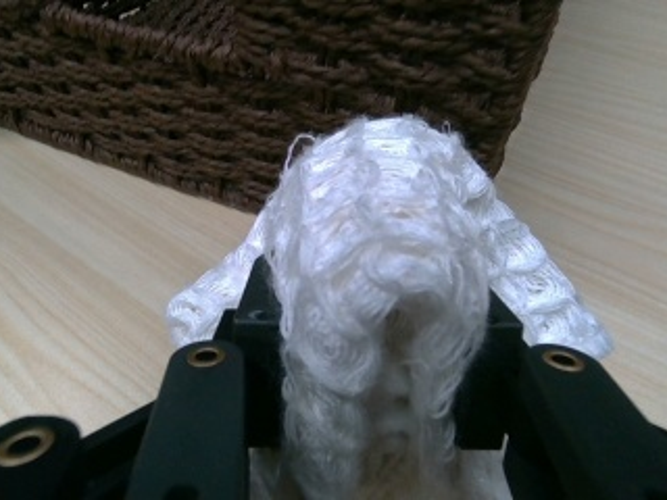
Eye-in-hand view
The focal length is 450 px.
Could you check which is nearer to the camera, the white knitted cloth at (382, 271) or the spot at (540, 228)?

The white knitted cloth at (382, 271).

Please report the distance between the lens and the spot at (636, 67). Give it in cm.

29.2 cm.

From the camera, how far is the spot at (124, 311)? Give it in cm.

16.8 cm.

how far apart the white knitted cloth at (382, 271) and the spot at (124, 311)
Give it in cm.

13.4 cm.

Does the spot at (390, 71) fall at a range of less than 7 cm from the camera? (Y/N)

N.

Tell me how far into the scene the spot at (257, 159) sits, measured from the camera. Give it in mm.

179 mm.

